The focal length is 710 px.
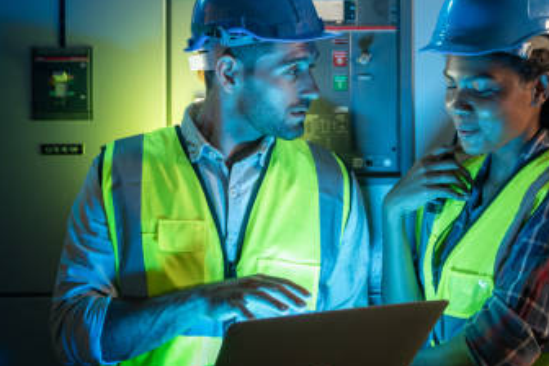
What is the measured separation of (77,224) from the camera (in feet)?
5.57

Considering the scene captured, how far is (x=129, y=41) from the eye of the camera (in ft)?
7.50

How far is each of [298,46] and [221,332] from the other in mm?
697

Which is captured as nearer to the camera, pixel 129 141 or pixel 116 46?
pixel 129 141

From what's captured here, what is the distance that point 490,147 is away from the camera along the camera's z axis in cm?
162

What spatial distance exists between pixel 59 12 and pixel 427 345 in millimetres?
1516

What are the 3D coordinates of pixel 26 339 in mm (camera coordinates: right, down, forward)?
(-774, 492, 2303)

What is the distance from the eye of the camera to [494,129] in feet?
5.23

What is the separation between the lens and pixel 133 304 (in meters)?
1.58

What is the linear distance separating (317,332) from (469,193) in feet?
2.00

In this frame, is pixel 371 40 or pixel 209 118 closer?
pixel 209 118

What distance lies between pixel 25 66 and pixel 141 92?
0.38m

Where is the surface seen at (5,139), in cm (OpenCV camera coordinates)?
(-84, -14, 233)

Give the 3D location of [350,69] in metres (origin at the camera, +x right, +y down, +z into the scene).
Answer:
(0.24, -0.36, 2.24)

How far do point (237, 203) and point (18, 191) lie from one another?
94cm

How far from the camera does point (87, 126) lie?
231cm

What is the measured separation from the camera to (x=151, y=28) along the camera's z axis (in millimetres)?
2282

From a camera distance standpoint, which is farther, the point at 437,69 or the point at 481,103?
the point at 437,69

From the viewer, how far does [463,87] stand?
1.62 m

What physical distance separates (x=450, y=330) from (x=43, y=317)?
1329 mm

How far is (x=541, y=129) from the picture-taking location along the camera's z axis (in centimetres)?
163
